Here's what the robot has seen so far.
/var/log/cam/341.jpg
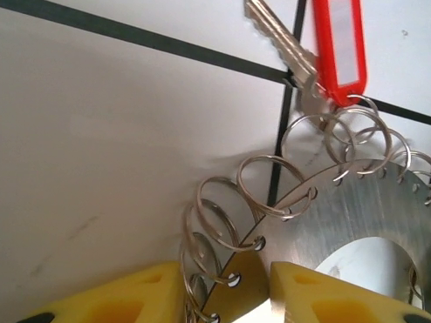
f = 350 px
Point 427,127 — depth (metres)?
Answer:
0.155
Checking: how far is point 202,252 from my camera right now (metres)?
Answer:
0.098
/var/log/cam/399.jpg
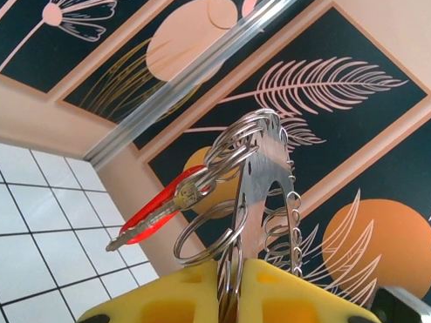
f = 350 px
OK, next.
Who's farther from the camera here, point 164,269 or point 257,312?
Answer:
point 164,269
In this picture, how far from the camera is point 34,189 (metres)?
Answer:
0.632
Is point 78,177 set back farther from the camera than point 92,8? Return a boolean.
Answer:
true
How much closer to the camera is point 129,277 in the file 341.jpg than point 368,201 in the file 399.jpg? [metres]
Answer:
0.661
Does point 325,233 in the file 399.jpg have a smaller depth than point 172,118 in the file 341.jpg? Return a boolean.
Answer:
false
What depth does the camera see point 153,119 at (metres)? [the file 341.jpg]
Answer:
0.088
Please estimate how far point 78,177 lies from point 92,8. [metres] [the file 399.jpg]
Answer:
0.381
